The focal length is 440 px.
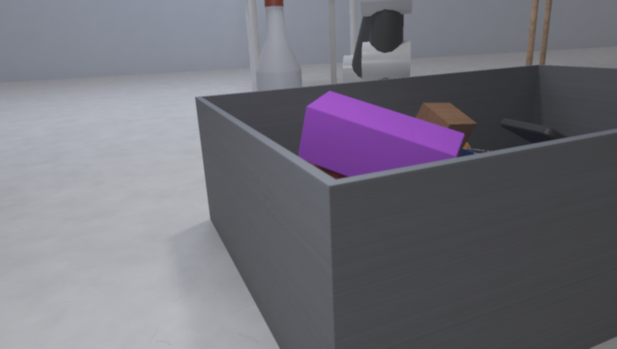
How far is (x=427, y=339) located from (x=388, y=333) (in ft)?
0.101

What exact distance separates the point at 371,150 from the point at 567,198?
0.467ft

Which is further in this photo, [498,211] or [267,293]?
[267,293]

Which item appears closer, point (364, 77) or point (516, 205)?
point (516, 205)

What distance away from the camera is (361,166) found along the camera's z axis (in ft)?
1.202

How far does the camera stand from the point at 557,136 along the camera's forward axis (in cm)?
40.3

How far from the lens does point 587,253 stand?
11.83 inches

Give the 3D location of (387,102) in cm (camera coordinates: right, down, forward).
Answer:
(12.0, -11.0, 66.5)

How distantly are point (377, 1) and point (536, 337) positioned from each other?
2.225 feet

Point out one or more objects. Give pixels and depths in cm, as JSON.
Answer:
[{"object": "block", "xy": [370, 137], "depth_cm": 35.2}]

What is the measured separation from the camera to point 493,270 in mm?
267

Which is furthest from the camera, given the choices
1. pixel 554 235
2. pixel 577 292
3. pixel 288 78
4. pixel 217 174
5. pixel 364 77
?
pixel 364 77

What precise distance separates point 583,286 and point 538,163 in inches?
4.58

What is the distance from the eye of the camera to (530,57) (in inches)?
80.42

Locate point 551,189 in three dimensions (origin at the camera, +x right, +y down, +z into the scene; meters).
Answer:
(0.150, 0.009, 0.268)

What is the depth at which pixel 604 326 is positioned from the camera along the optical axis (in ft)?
1.097

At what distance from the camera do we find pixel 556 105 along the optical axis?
74.5 centimetres

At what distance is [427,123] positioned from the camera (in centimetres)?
37.5
